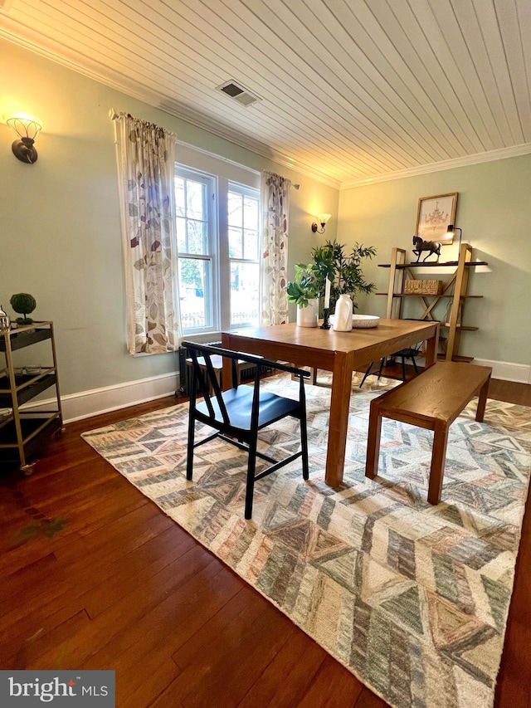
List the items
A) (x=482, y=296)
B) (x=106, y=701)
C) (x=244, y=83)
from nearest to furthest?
(x=106, y=701), (x=244, y=83), (x=482, y=296)

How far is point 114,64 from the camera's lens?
7.30ft

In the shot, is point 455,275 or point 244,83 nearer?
point 244,83

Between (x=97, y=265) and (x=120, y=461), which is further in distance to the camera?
(x=97, y=265)

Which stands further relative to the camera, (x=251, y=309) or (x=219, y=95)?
(x=251, y=309)

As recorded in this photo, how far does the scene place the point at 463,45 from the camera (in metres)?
2.00

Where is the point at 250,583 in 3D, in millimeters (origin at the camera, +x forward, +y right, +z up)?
(1151, -56, -835)

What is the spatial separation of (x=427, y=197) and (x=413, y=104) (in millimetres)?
1648

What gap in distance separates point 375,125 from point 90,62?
243 centimetres

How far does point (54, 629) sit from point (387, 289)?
4.63 meters

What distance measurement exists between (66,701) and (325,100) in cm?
368

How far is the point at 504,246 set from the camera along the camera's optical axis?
365 centimetres

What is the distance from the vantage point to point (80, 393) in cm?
250

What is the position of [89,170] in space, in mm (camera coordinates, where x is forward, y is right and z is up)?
(2352, -1309, 1361)

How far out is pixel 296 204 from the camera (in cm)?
419

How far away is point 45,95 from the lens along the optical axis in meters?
2.10

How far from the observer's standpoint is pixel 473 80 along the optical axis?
7.67 ft

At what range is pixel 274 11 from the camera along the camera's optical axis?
5.79 feet

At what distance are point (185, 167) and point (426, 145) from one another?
2.59 m

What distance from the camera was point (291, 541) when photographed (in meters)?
1.34

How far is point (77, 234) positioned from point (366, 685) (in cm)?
285

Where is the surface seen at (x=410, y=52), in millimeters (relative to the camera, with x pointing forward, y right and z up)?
(2074, 948, 1972)

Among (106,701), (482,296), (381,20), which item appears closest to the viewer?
(106,701)
